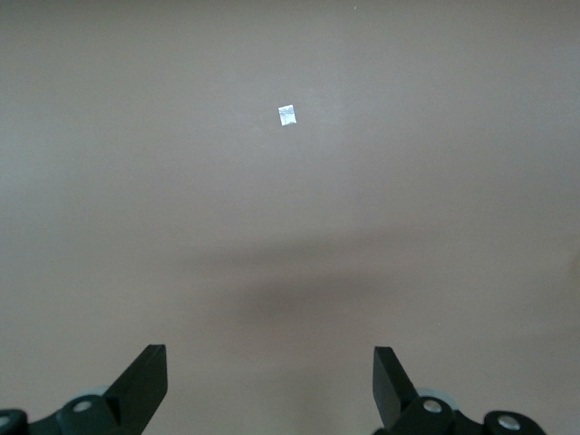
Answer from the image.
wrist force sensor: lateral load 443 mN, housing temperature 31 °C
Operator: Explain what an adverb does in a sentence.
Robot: An adverb modifies a verb, an adjective or another adverb.
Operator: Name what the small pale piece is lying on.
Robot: A plain greyish-brown surface
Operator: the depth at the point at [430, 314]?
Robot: 61.8 centimeters
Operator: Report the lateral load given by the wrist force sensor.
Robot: 443 mN
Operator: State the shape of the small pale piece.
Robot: Roughly square
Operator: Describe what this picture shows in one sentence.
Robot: A small pale square lies on a plain greyish-brown surface, with two black gripper fingers reaching in from the bottom corners.
